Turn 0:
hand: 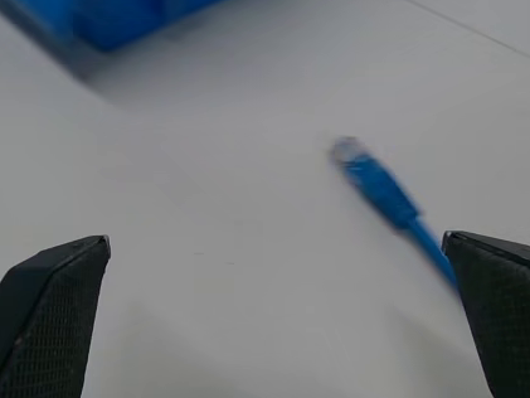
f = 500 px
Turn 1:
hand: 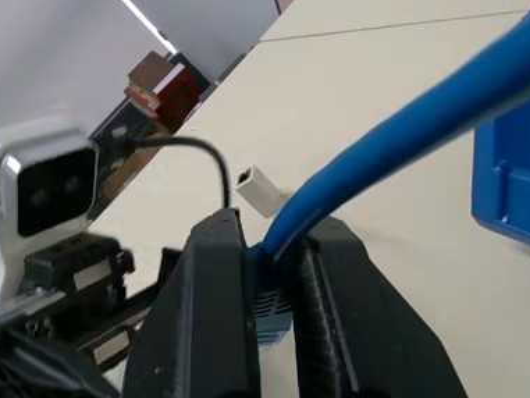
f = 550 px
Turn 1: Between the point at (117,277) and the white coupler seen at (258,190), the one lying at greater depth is the white coupler seen at (258,190).
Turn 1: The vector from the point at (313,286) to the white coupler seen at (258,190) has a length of 0.319 m.
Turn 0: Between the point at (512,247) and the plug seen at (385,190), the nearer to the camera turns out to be the point at (512,247).
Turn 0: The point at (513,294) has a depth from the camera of 0.081 m.
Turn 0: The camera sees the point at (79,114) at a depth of 0.196 m.
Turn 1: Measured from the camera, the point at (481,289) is 0.250 m away.
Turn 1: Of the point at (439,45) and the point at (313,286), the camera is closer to the point at (313,286).
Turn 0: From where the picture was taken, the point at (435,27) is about 0.263 m away.
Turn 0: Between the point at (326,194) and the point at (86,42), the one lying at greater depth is the point at (86,42).
